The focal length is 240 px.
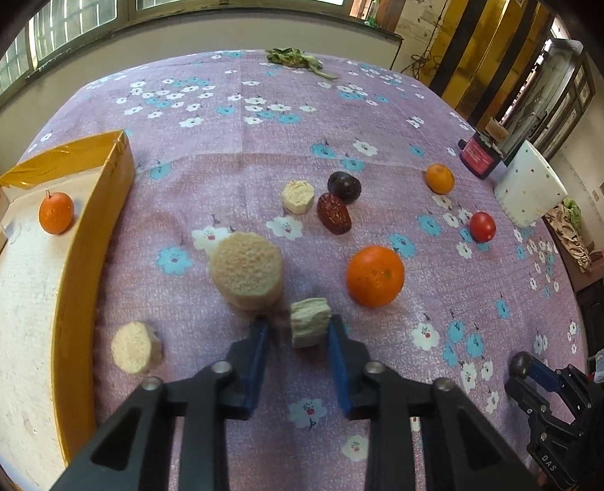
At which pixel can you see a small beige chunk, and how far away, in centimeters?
(310, 321), 11.1 centimeters

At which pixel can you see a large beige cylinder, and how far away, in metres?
(247,271), 0.111 metres

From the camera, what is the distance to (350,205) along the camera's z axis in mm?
179

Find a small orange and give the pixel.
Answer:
(56,212)

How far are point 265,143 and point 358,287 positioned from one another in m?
0.15

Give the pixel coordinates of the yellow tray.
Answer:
[87, 242]

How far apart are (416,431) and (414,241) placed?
0.461 ft

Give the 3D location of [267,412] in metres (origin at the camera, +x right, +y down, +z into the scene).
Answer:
(-0.017, 0.085, 0.099)

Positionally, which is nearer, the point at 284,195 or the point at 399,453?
the point at 399,453

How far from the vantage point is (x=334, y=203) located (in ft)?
0.52

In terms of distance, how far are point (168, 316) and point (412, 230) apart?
0.19 m

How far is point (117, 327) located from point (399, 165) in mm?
280

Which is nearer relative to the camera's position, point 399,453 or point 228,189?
point 399,453

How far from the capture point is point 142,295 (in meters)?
0.12

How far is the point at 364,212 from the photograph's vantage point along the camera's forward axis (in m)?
0.18

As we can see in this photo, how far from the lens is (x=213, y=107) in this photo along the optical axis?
23.3 cm

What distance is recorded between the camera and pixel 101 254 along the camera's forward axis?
11.2 centimetres

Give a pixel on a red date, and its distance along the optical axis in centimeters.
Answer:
(333, 213), 15.6 centimeters

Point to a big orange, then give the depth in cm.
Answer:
(375, 275), 12.3 cm

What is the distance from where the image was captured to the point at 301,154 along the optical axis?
0.20 metres

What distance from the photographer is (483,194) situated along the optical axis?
25.3 cm

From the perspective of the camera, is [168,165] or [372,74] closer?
[168,165]

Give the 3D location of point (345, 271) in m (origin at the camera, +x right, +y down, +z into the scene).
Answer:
(0.028, 0.016, 0.149)
